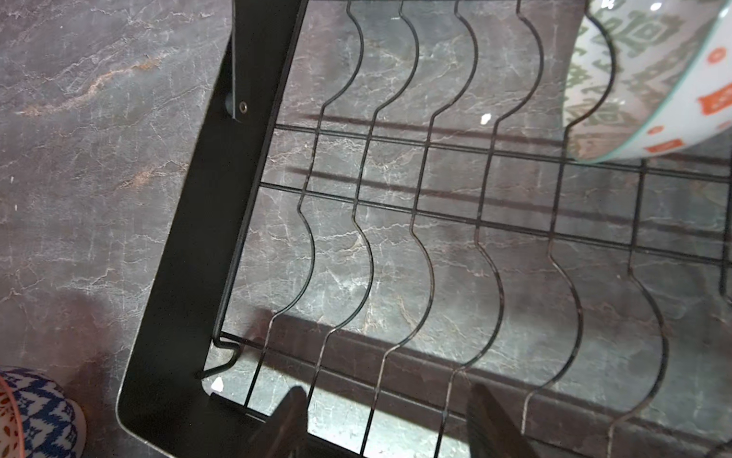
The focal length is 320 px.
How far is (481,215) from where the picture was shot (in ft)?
0.627

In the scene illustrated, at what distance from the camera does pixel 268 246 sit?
23.2 cm

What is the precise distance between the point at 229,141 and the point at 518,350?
0.193m

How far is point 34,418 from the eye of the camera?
20.7 centimetres

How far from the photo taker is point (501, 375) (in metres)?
0.176

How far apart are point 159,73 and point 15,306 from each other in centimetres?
22.4

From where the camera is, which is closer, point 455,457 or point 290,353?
point 455,457

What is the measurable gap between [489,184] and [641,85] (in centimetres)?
8.7

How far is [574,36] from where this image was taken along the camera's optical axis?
18.9cm

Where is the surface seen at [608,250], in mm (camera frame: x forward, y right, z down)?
(169, 132, 11)

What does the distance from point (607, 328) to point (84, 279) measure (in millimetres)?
373

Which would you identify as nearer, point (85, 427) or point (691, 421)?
point (691, 421)

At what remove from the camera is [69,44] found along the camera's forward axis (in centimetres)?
33.3

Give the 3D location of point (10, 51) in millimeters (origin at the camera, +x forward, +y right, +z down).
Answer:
(359, -375, -176)

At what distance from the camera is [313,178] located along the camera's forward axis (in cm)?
22.9

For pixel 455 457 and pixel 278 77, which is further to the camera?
pixel 278 77

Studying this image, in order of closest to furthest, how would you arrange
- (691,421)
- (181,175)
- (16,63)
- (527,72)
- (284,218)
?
(691,421)
(527,72)
(284,218)
(181,175)
(16,63)

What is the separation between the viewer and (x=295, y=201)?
0.231 m

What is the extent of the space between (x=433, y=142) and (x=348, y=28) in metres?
0.116

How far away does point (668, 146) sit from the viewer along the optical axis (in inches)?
4.34

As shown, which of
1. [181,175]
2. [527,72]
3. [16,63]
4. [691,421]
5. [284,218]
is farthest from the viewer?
[16,63]

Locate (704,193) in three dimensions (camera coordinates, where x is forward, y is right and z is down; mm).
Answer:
(160, 178, -18)

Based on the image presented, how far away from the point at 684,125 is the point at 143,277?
1.065 feet
